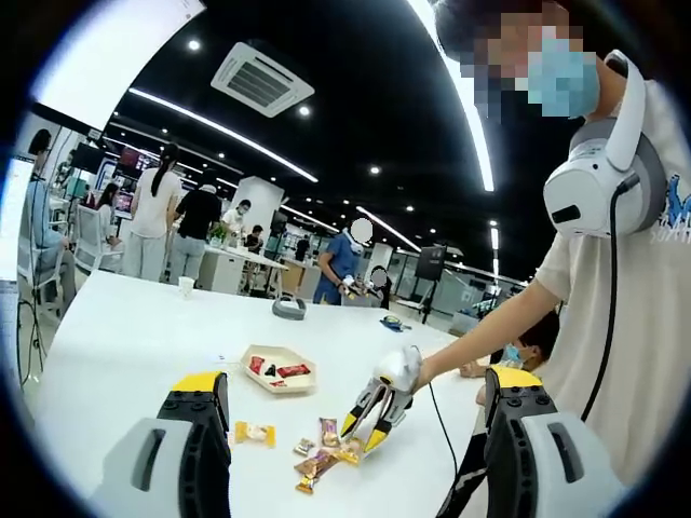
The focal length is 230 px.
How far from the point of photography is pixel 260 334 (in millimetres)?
751

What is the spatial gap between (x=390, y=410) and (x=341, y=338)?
69.8cm

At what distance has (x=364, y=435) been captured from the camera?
0.387 m

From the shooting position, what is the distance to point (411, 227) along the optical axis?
5.764 metres

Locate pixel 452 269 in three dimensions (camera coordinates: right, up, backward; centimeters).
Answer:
(277.9, -8.3, -590.9)

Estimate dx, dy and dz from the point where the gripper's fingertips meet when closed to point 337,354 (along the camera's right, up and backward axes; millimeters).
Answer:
(-54, -281, -691)

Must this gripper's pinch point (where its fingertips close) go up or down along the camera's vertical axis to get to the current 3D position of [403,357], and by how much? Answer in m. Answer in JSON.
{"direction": "down", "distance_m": 0.101}

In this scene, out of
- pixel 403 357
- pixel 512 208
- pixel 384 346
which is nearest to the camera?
pixel 403 357

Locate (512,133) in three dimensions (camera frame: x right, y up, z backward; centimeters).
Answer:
(167.8, 139.7, -165.2)

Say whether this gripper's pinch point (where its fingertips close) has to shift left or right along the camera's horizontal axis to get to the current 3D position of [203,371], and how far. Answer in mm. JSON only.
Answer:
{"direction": "left", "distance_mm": 339}

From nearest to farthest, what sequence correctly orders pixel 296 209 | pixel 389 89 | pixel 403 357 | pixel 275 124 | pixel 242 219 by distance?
pixel 403 357 < pixel 389 89 < pixel 275 124 < pixel 242 219 < pixel 296 209

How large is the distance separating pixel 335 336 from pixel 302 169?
160.46 inches

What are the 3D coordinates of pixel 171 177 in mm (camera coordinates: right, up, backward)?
(-1423, 696, -1269)

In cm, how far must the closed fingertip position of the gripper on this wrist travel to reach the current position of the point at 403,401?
30.4

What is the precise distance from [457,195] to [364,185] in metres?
1.897

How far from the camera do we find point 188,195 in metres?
1.741

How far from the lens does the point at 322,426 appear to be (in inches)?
14.68

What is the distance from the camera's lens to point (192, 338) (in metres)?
0.511

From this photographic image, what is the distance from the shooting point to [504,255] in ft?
19.054

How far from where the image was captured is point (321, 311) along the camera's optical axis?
140.8 centimetres

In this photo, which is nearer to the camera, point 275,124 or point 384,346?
point 384,346

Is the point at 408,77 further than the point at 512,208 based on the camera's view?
No

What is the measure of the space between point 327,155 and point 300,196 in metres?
2.445

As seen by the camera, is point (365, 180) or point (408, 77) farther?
point (365, 180)

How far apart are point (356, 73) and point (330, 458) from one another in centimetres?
259.8

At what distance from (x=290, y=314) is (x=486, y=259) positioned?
625.4cm

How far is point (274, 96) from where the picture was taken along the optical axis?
70.18 inches
